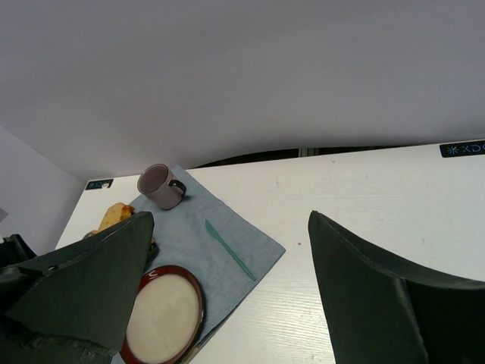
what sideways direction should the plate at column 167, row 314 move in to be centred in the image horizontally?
Right
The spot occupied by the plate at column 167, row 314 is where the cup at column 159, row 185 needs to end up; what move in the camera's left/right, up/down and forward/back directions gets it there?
Right 6.1 centimeters, down 26.0 centimeters, back 16.1 centimeters
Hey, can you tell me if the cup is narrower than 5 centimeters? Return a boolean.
False
